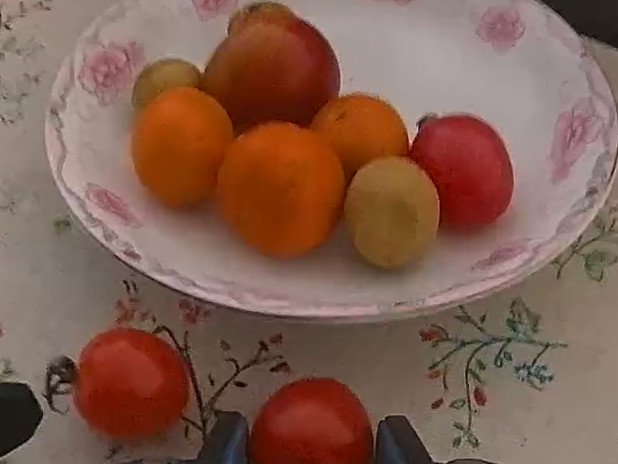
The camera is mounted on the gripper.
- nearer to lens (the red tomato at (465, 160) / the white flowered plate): The red tomato.
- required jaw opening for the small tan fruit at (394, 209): 1.0 inches.
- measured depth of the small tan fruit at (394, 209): 6.9 inches.
